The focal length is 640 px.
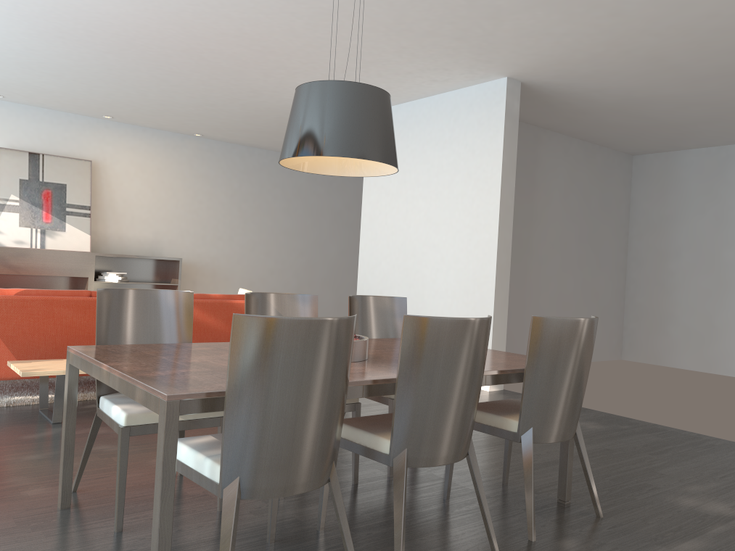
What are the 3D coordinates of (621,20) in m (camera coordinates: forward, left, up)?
(4.89, -1.94, 1.95)

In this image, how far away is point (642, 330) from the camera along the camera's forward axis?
380 inches

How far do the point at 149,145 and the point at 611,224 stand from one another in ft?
23.4

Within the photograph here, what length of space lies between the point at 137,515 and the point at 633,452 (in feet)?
10.6

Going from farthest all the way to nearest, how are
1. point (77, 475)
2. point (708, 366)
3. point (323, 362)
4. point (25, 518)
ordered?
1. point (708, 366)
2. point (77, 475)
3. point (25, 518)
4. point (323, 362)

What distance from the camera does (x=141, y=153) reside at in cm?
987

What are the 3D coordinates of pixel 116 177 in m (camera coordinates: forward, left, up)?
(9.66, 3.77, 1.47)

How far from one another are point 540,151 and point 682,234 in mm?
2611

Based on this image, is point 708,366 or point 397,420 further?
point 708,366

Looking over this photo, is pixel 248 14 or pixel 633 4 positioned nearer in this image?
pixel 633 4

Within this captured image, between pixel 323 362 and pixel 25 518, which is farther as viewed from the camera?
pixel 25 518

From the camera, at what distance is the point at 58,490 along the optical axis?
305 cm

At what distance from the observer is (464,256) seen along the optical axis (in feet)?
22.2

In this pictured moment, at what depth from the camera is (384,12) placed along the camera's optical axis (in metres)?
5.00

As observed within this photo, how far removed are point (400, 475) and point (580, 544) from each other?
961mm

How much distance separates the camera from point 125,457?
2646 mm

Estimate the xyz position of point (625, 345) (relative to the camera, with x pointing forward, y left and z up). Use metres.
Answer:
(9.85, -3.95, -1.07)

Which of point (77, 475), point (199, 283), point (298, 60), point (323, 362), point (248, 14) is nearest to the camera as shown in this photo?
point (323, 362)

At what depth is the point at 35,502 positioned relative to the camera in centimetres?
289

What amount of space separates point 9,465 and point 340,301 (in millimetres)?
9080

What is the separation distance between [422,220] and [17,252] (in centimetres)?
523

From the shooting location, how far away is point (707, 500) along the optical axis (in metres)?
3.45

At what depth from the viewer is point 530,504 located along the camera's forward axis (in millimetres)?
2823
